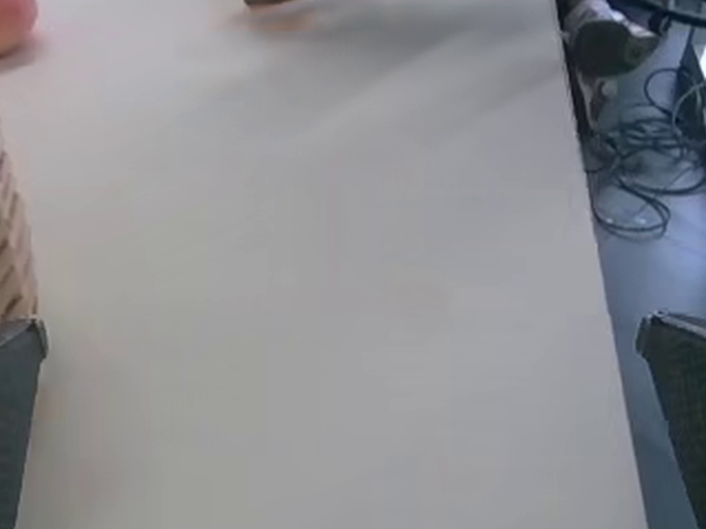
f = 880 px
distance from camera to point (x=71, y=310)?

27.0 cm

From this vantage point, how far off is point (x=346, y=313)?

27.8 cm

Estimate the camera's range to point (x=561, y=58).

43.8 cm

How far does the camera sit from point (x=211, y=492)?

21.8 cm

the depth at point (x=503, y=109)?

39.6 cm

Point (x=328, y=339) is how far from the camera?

26.7 cm

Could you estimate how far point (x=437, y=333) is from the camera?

27.3 cm

